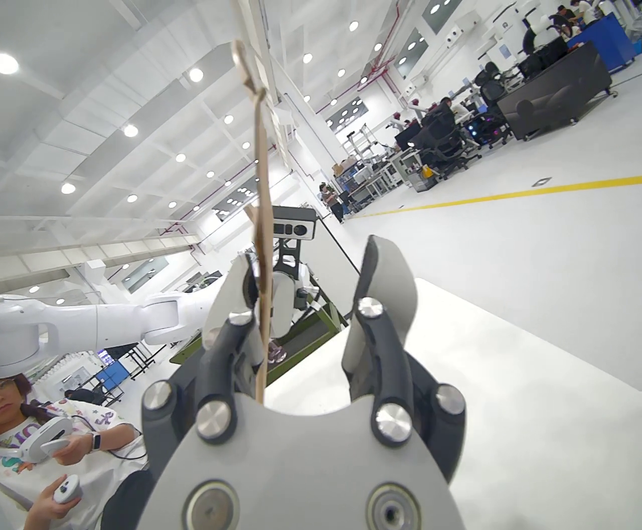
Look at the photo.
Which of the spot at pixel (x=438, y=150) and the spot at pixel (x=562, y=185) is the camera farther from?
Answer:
The spot at pixel (x=438, y=150), it's more distant.
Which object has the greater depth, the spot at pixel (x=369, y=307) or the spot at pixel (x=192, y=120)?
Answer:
The spot at pixel (x=192, y=120) is further away.
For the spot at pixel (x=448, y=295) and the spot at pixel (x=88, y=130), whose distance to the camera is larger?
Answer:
The spot at pixel (x=88, y=130) is the more distant one.
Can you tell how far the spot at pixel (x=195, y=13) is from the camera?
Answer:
Around 3.16 m.
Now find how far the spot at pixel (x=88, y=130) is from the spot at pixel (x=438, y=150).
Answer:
Close to 5.47 m.
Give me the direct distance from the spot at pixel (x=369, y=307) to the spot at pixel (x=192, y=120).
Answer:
Looks like 6.01 m.
